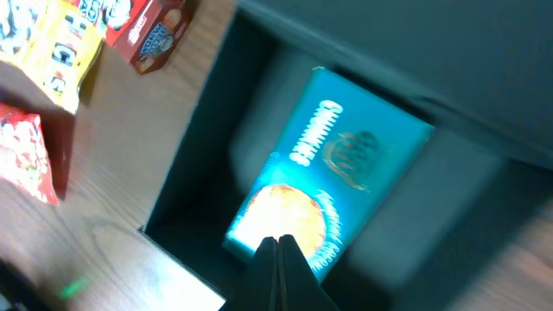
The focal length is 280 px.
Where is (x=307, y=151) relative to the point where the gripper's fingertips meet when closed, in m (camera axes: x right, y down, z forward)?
(0.023, -0.037, 0.101)

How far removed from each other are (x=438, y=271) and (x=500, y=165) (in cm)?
8.7

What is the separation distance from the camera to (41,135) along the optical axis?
32.7 centimetres

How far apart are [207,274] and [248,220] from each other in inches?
1.92

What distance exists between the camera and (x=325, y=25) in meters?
0.151

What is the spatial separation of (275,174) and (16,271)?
0.474 meters

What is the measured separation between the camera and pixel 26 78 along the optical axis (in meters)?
0.359

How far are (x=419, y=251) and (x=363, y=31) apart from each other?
176 millimetres

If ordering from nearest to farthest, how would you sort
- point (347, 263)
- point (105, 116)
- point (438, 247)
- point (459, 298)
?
point (459, 298)
point (438, 247)
point (347, 263)
point (105, 116)

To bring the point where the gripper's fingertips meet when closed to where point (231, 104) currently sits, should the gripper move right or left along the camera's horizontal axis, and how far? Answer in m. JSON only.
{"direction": "left", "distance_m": 0.035}

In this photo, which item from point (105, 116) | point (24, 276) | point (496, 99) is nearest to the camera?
point (496, 99)

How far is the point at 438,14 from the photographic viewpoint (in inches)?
5.72

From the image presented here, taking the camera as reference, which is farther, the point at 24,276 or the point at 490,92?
the point at 24,276

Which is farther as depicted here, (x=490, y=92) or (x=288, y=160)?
(x=288, y=160)

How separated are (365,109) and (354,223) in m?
0.077

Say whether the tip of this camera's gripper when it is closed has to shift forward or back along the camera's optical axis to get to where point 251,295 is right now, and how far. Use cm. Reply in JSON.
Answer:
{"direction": "back", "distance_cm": 3.7}

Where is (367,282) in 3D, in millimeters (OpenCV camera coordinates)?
(81, 111, 241)

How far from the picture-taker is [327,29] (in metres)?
0.150

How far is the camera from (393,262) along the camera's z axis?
23.1 cm

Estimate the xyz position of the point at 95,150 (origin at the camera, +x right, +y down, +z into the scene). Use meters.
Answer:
(-0.213, -0.004, 0.333)

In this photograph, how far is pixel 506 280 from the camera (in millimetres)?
205

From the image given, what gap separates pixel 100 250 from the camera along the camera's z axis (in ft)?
1.155

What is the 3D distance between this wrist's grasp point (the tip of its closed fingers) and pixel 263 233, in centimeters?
12.7

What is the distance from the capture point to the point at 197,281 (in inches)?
11.98

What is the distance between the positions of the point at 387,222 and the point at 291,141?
0.354ft

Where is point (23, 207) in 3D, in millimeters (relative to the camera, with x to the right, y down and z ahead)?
(-357, 76, 396)

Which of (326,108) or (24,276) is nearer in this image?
(326,108)
